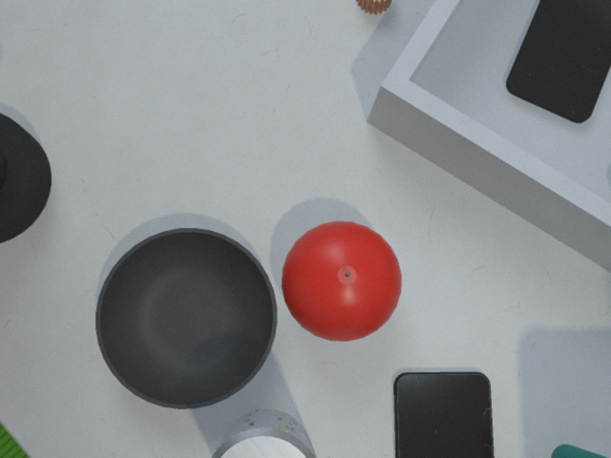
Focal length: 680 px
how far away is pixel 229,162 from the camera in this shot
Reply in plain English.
Its depth is about 20.4 in.
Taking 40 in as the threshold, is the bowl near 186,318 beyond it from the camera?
No.
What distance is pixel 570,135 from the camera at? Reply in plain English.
Maybe 20.9 in.
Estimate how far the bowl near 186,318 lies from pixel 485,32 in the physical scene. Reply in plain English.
12.7 in or so.
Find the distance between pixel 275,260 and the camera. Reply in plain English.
The depth is 19.9 in.
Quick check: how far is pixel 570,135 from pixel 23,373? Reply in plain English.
17.6 in or so.
